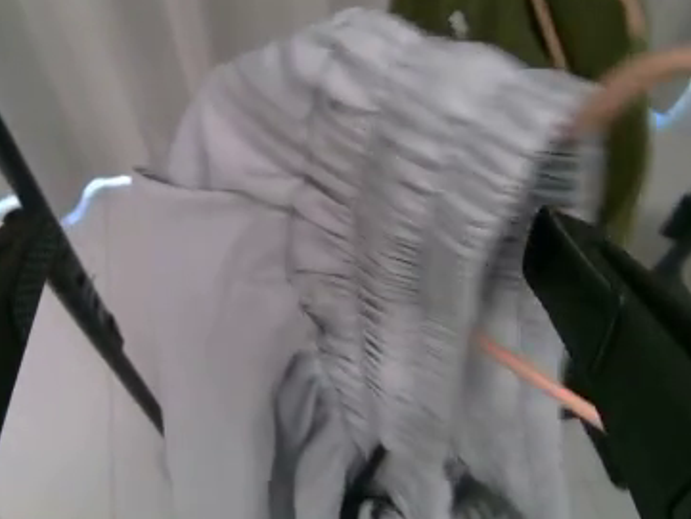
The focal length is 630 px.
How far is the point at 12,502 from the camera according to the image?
3.386ft

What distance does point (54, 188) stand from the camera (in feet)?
4.250

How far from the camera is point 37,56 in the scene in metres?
1.106

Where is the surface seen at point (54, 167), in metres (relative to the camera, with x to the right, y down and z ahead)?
(-0.634, -0.201, 1.274)

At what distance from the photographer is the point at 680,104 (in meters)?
1.683

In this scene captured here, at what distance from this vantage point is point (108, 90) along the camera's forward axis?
1204mm

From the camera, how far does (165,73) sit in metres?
1.207

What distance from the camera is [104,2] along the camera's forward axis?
1.033 metres

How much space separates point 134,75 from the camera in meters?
1.183

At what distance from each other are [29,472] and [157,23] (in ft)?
2.828

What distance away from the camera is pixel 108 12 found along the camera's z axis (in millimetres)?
1053

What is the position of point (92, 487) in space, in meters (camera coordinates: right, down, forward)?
(-0.449, 0.409, 1.057)

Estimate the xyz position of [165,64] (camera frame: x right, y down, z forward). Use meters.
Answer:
(-0.355, -0.388, 1.186)
